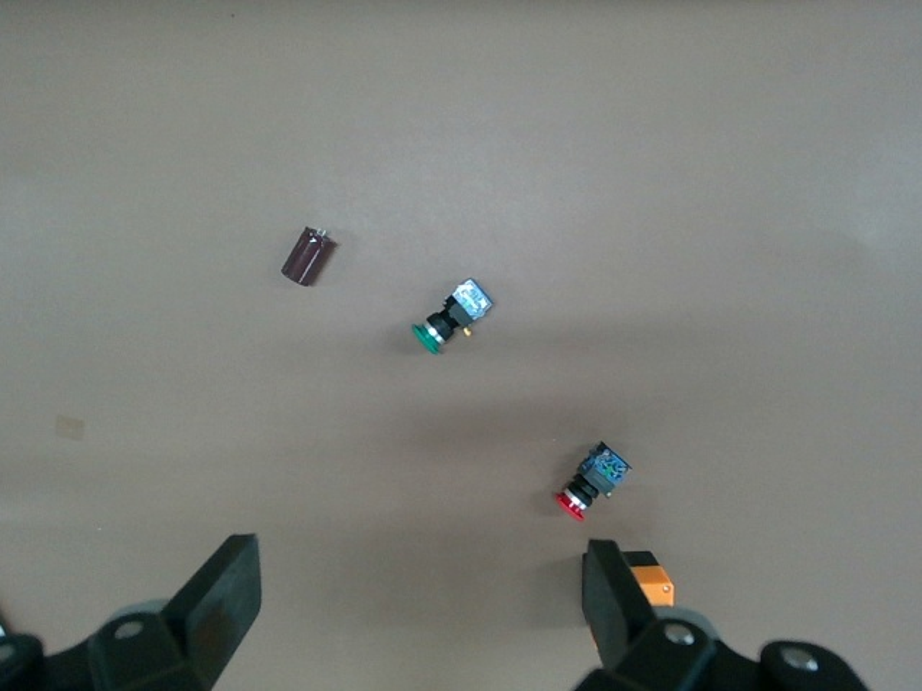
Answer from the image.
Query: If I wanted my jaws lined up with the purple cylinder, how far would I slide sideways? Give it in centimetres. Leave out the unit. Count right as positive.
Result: -13.4
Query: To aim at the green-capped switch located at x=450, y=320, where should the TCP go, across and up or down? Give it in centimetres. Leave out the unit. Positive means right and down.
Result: [0.0, -4.2]
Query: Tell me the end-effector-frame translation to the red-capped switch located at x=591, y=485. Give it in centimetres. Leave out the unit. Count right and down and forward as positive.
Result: [14.3, 12.7, 39.0]
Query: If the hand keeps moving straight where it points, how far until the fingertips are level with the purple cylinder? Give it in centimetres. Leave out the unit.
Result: 38.4
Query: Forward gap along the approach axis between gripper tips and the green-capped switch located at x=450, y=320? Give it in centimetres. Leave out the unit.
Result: 38.6
